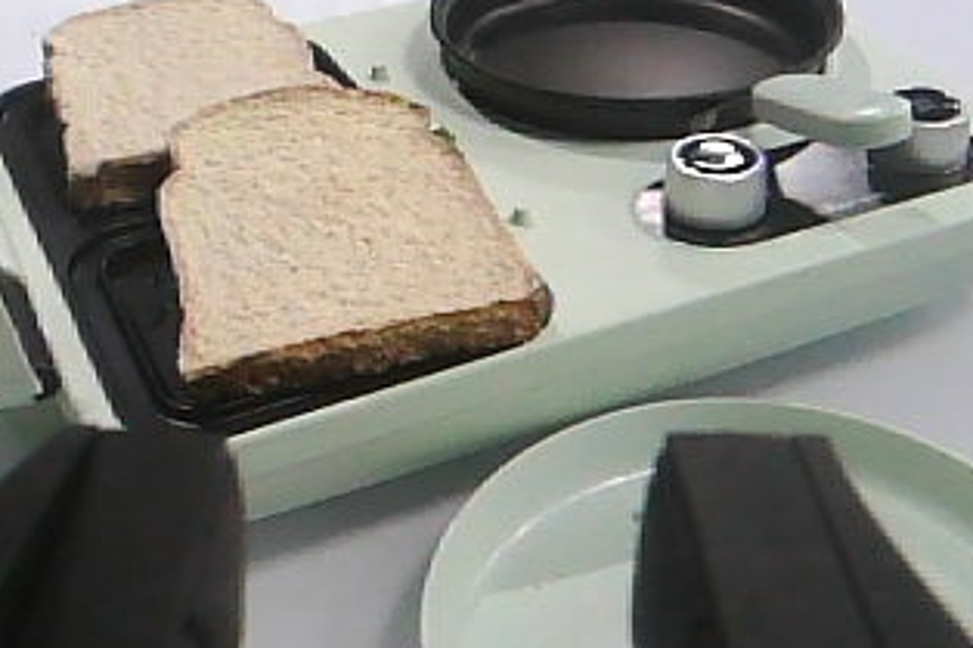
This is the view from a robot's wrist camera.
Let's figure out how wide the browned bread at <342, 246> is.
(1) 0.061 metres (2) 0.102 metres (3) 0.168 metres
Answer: 2
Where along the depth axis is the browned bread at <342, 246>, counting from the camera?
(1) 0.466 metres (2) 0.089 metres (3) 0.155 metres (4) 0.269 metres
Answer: 1
